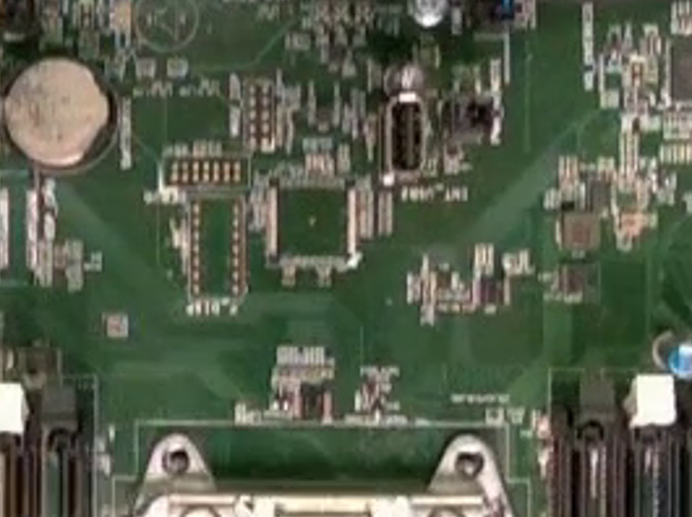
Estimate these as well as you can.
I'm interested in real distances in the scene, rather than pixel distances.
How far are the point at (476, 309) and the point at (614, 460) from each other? About 3.8 centimeters, straight-line.
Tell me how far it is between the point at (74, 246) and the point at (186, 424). Around 4.0 centimeters.
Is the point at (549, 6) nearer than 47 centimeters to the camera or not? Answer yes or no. Yes.
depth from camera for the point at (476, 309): I'd say 20.2 centimeters.
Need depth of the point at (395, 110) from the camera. The camera is 19.1 centimeters from the point at (395, 110).
